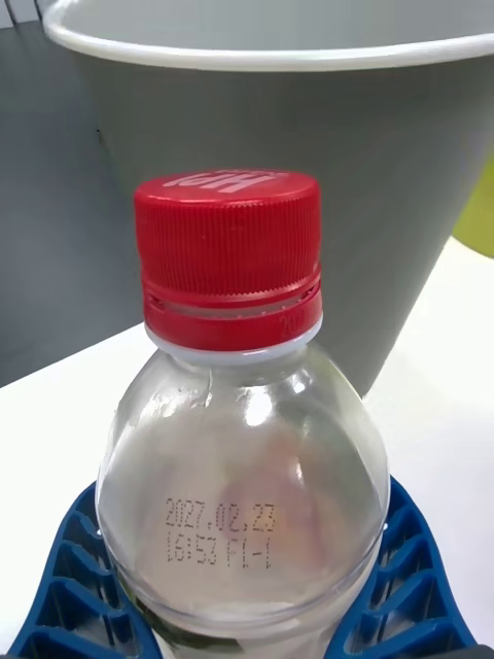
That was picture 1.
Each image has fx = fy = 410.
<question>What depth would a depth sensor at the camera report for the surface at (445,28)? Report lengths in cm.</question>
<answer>21.9</answer>
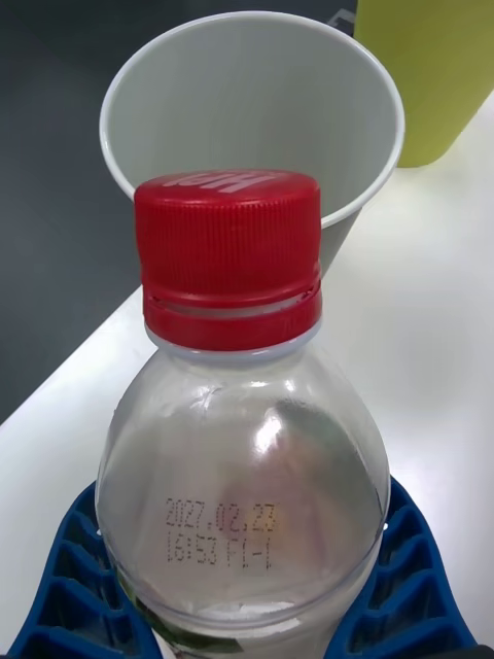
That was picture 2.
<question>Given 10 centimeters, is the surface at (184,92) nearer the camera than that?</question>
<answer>No.</answer>
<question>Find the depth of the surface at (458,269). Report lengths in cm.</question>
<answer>48.8</answer>
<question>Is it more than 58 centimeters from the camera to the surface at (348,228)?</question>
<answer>No.</answer>
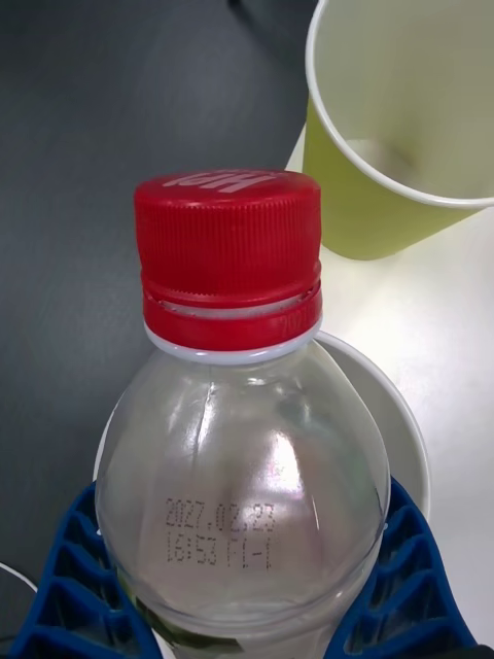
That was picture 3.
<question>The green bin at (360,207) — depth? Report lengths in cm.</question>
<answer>32.7</answer>
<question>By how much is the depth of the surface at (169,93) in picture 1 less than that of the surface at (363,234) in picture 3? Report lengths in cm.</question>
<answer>26.1</answer>
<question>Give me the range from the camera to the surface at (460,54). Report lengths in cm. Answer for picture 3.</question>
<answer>34.7</answer>
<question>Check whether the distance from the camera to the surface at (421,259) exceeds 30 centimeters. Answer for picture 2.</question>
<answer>Yes.</answer>
